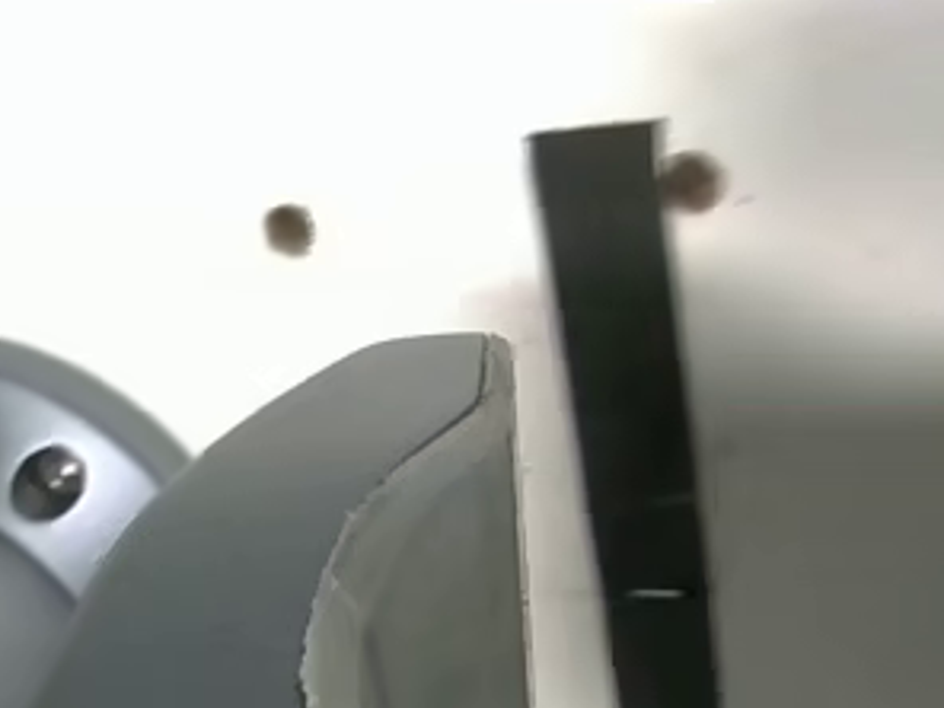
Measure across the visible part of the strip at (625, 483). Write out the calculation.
Real size ~ 1.9 cm
Edge pixels: (585, 489), (696, 475)
Size in pixels = sqrt((696 - 585)**2 + (489 - 475)**2) = 112 px
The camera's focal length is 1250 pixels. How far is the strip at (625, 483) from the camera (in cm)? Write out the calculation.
Distance = focal length * real size / size in pixels = 1250 * 1.9 / 112 = 21.2 cm
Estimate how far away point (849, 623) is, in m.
0.213
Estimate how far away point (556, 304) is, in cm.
19.6
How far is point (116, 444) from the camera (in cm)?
21.4
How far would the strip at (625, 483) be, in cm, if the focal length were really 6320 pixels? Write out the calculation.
Distance = focal length * real size / size in pixels = 6320 * 1.9 / 112 = 107.2 cm
